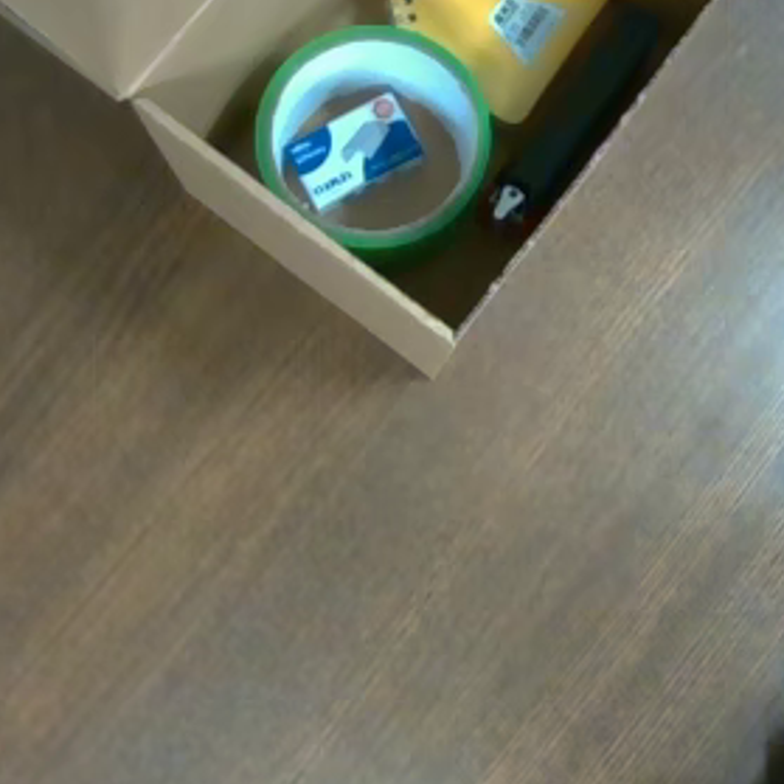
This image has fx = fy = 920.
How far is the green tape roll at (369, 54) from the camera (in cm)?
35.6
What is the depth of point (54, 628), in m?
0.366
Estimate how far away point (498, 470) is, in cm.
37.5
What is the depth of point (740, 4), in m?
0.409
